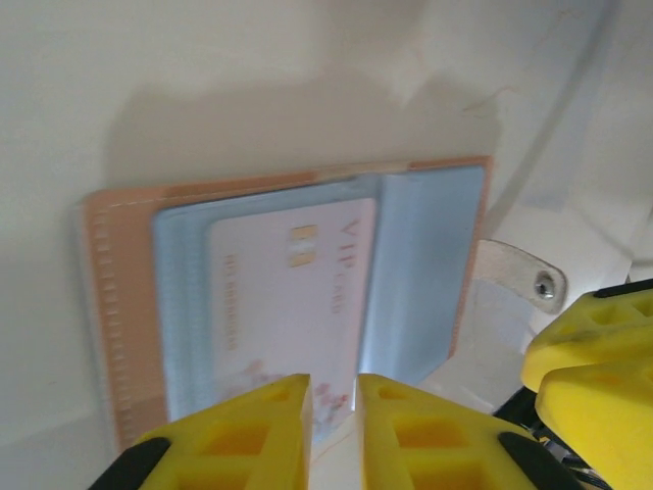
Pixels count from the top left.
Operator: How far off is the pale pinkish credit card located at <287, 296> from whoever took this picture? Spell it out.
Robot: Eleven centimetres.
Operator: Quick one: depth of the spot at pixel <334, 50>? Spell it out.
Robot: Eleven centimetres.
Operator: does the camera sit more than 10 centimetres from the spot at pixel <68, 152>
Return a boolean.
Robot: False
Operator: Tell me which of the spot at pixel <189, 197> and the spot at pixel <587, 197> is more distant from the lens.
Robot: The spot at pixel <587, 197>.
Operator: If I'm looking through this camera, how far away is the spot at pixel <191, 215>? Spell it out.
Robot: Nine centimetres.
